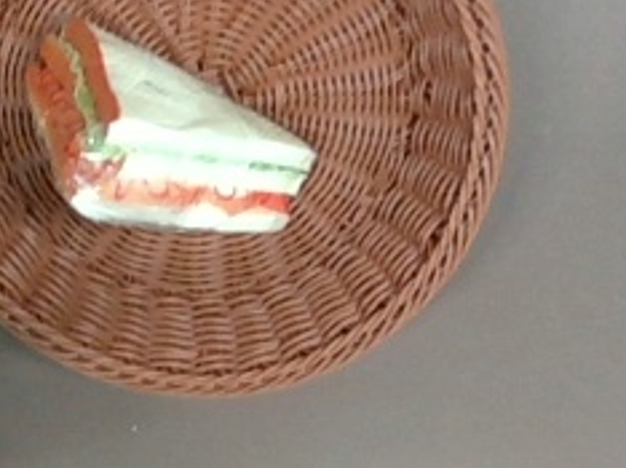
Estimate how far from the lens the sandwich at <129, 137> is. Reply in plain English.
Estimated at 16.8 inches.

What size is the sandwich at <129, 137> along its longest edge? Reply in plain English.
5.7 inches end to end.

